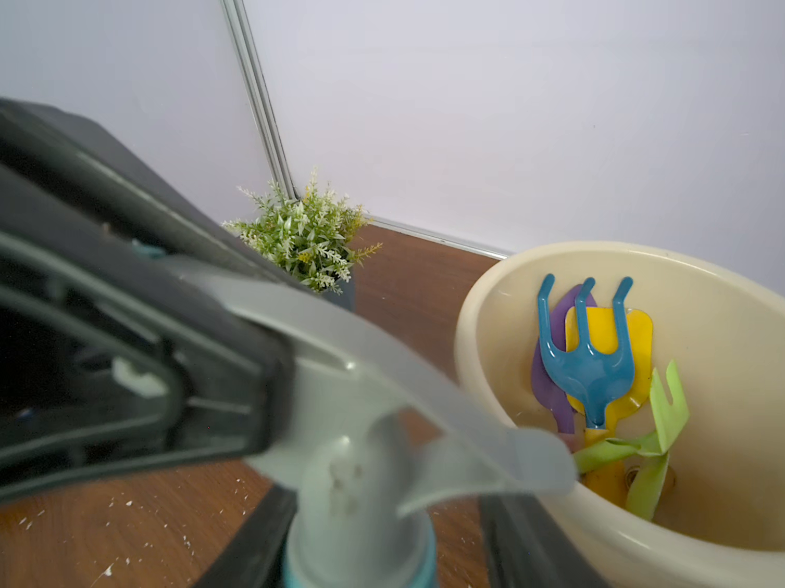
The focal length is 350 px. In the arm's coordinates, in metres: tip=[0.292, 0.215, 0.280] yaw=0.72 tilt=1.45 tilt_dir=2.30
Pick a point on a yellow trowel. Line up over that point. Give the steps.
Yellow trowel: at (635, 342)
Where the gripper would land: (383, 476)
Gap right in the picture ≈ 0.193 m
Gap up in the picture ≈ 0.159 m
Picture right, in the arm's axes = (cos(yaw), sin(yaw)) = (cos(0.72), sin(0.72)) = (0.752, 0.659)
Picture up, in the arm's axes = (-sin(yaw), cos(yaw)) = (-0.659, 0.752)
Move = gap right * picture right + gap up * picture up = 0.193 * (0.752, 0.659) + 0.159 * (-0.659, 0.752) = (0.040, 0.247) m
New position = tip + move = (0.292, 0.215) + (0.040, 0.247) = (0.332, 0.462) m
Distance to move = sqrt(0.040^2 + 0.247^2) = 0.250 m
Lined up already (within 0.02 m)? 0.250 >= 0.02, so no
